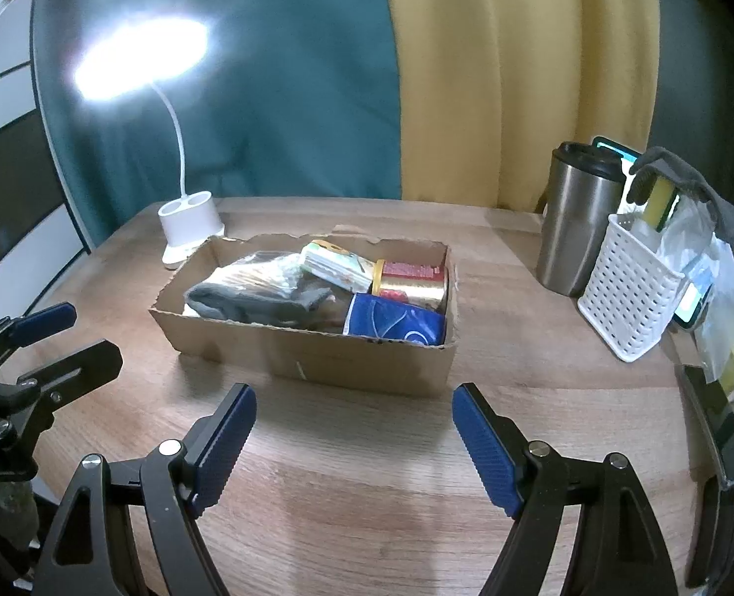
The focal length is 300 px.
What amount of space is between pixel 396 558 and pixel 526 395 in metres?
0.164

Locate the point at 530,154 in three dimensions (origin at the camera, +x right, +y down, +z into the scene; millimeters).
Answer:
(267, -233, 405)

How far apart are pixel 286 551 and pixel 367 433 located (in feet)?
0.355

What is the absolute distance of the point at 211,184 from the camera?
0.550 metres

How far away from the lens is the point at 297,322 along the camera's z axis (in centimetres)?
21.8

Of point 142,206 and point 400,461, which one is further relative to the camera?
point 142,206

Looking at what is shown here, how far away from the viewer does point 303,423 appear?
21.8 centimetres

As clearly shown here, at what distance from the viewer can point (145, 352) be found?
270mm

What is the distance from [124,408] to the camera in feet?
0.707

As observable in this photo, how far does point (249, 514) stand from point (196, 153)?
0.612 meters

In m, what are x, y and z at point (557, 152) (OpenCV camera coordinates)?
(0.197, -0.150, 0.243)

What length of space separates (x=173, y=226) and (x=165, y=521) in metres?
0.453

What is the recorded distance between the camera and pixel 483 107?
349 millimetres

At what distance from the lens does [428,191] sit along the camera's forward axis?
1.601 ft

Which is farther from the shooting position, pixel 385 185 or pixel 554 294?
pixel 385 185

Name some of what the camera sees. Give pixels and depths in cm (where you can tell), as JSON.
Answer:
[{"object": "shallow cardboard box", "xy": [318, 363], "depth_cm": 21.9}, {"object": "grey sock", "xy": [254, 304], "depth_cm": 20.8}, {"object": "white perforated basket", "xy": [630, 287]}, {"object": "steel tumbler", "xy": [575, 227], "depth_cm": 25.5}, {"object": "blue pouch", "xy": [395, 321], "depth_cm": 22.8}, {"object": "lit white desk lamp", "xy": [190, 225], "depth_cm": 39.5}]

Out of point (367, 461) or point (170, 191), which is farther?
point (170, 191)

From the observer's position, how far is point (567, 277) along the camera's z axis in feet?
0.958
